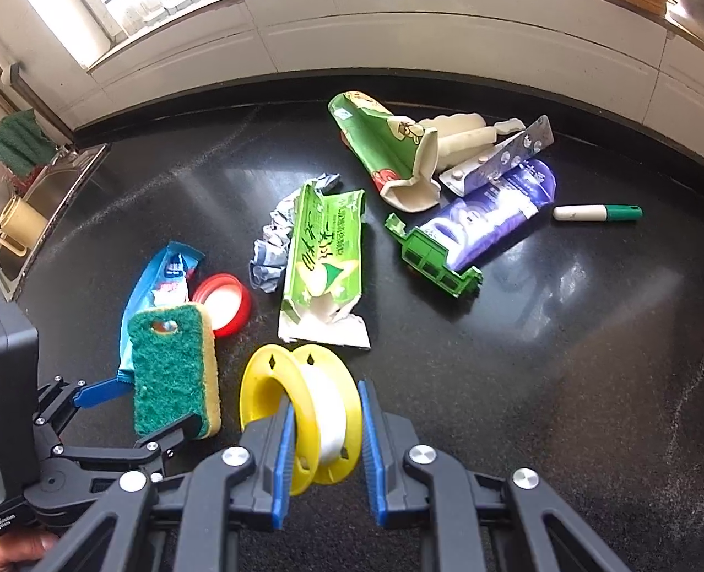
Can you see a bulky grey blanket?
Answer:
No.
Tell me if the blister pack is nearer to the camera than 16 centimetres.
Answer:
No.
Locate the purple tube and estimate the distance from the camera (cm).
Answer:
(498, 213), 23.6 centimetres
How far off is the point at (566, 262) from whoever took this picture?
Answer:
It's roughly 22.6 centimetres from the lens.
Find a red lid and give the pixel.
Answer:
(224, 304)
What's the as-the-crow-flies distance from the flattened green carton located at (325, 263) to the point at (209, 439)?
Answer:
About 15.9 centimetres, straight-line.
